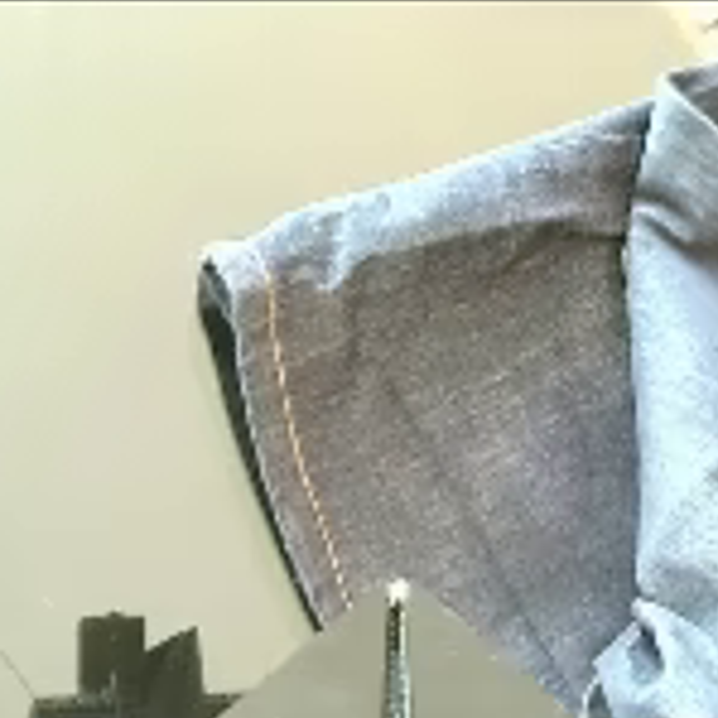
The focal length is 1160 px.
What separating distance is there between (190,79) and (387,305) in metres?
0.114

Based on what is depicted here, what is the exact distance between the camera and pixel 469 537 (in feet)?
1.286

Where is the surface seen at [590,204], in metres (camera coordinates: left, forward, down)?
(-0.084, 0.423, -0.056)

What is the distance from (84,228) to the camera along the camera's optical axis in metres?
0.411

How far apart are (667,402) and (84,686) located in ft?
0.729

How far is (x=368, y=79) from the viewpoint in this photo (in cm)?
44.2

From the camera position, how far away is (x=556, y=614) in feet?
1.293

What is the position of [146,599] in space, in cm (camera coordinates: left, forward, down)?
(7.2, 38.9, 8.2)

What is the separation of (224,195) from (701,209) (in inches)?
6.80

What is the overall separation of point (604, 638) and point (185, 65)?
25.5 centimetres

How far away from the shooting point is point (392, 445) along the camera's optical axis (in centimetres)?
39.4

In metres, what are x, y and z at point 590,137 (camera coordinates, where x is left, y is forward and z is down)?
(-0.085, 0.428, -0.081)

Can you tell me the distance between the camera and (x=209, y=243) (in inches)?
16.42

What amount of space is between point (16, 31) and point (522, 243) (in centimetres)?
19.5

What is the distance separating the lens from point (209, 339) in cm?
40.9

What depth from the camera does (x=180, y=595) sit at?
39.1cm

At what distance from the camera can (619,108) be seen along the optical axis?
1.429ft

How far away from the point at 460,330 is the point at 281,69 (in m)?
0.120
